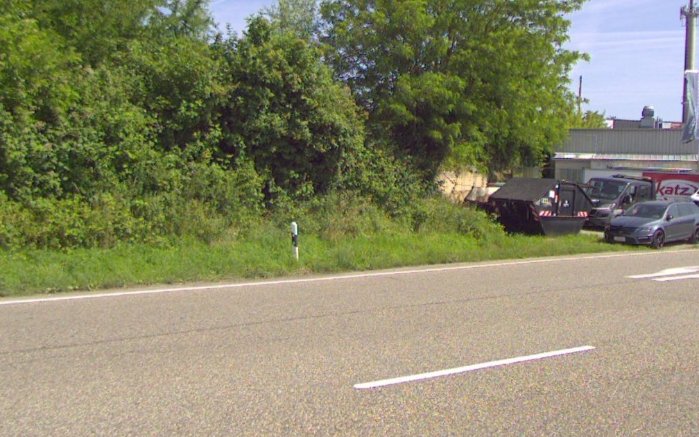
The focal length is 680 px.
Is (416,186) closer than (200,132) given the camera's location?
No

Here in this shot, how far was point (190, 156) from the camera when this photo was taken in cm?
1710

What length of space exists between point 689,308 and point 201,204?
419 inches

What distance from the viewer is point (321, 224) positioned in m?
17.8

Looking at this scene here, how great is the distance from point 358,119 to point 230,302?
11305 millimetres

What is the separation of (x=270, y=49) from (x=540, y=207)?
37.2 feet

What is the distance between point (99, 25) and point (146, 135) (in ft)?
16.5

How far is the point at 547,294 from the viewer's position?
1102cm

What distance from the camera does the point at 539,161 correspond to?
4713cm

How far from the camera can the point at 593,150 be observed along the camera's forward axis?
147ft

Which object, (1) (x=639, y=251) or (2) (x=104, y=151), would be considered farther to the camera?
(1) (x=639, y=251)

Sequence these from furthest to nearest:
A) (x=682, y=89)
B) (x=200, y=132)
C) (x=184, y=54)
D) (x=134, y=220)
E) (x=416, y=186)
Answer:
(x=682, y=89), (x=416, y=186), (x=200, y=132), (x=184, y=54), (x=134, y=220)

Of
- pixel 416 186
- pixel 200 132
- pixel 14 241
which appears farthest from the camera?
pixel 416 186

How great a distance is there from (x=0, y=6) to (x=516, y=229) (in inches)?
648

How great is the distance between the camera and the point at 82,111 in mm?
15934

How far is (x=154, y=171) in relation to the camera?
1551 centimetres

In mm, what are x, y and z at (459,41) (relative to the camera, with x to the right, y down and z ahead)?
(3639, -5672, 22746)

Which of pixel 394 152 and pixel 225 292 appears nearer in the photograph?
pixel 225 292

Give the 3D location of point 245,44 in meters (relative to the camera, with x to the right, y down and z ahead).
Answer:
(-2.71, -4.36, 17.47)

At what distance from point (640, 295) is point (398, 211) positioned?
994 cm

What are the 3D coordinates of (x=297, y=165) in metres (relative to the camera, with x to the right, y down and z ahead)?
(-1.54, -1.47, 19.65)

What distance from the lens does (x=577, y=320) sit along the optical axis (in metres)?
8.66

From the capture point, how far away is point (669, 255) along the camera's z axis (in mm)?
18005
